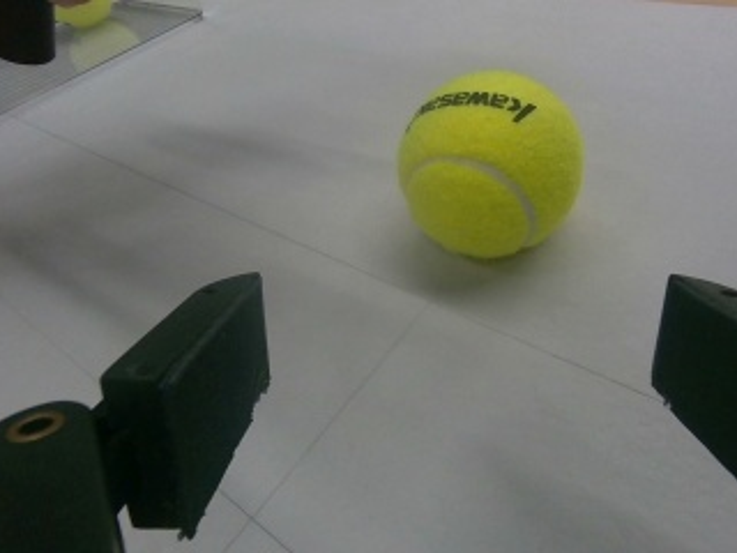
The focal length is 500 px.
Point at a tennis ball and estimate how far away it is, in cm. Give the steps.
Position in the image: (491, 155)
Edge pixels: (490, 72), (490, 256)
Apparent span = 256 − 72 = 184 px
True span ≈ 6.2 cm
Depth = focal length × true span ÷ apparent span = 500 × 6.2 ÷ 184 = 16.8 cm
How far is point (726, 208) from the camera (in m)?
0.200
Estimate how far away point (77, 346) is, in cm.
19.7
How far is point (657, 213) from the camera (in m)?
0.203
